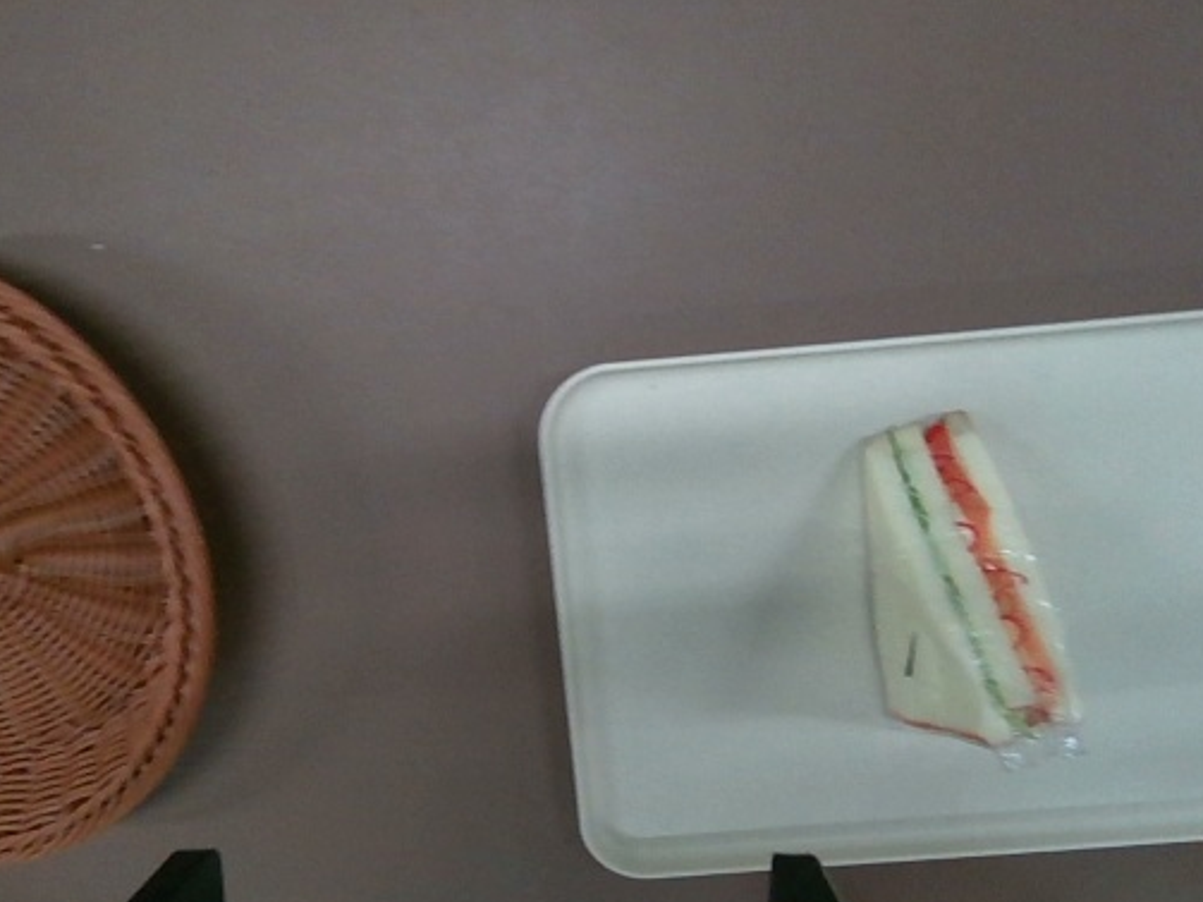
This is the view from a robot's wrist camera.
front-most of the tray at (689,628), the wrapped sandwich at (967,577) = wrapped sandwich
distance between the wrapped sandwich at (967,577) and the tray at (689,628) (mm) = 132
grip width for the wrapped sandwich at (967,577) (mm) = 74
